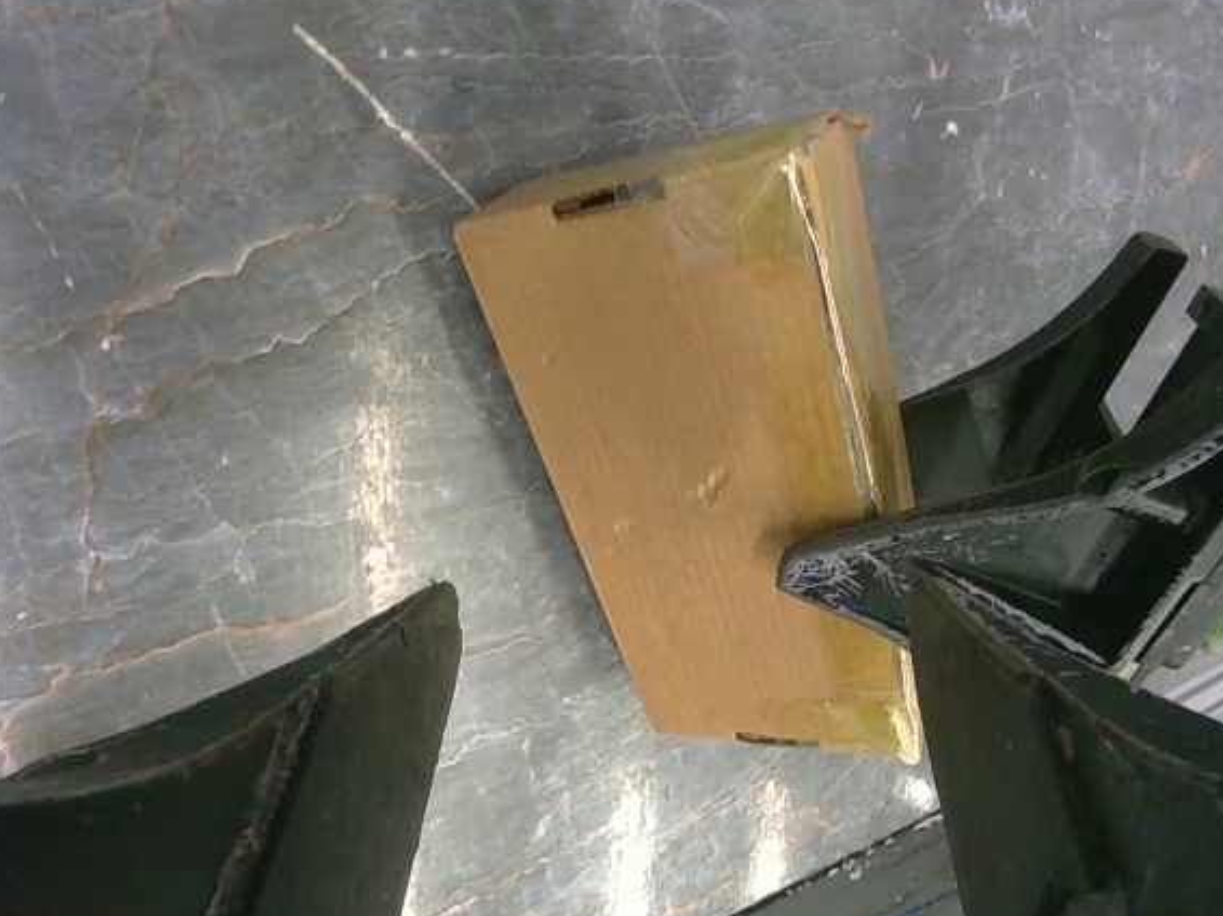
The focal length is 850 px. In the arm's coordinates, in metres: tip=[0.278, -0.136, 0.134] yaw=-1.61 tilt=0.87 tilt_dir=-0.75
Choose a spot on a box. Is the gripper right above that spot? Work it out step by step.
Box: pixel (683, 307)
Spot straight below the gripper: (420, 474)
Offset right in the picture ≈ 0.040 m
Offset up in the picture ≈ 0.048 m
Picture right, in the arm's axes = (cos(yaw), sin(yaw)) = (cos(-1.61), sin(-1.61)) = (-0.039, -0.999)
Picture up, in the arm's axes = (-sin(yaw), cos(yaw)) = (0.999, -0.039)
Move = offset right × picture right + offset up × picture up = 0.040 × (-0.039, -0.999) + 0.048 × (0.999, -0.039) = (0.046, -0.042) m
New position = tip + move = (0.278, -0.136) + (0.046, -0.042) = (0.324, -0.178) m
Distance to move = √(0.046² + (-0.042)²) = 0.062 m
Lined up (within 0.02 m)? 0.062 ≥ 0.02, so no
